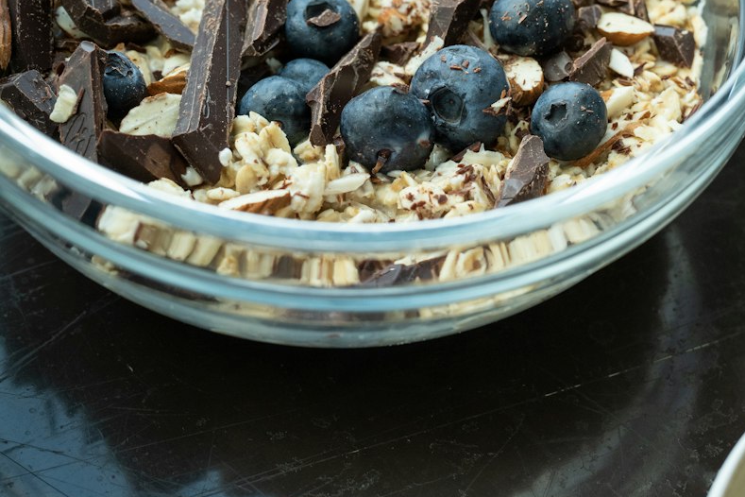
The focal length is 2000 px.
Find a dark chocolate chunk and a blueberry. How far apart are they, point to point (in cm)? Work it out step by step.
Dark chocolate chunk: at (213, 73), depth ≈ 32.4 cm
Blueberry: at (463, 94), depth ≈ 32.1 cm
Difference across the image ≈ 4.0 cm
Depth difference = 32.4 − 32.1 = 0.3 cm
Straight-line distance = √(difference across the image² + depth difference²) = √(4.0² + 0.3²) = 4.0 cm
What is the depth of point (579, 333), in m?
0.33
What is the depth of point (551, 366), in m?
0.32
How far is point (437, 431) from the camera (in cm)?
31.4
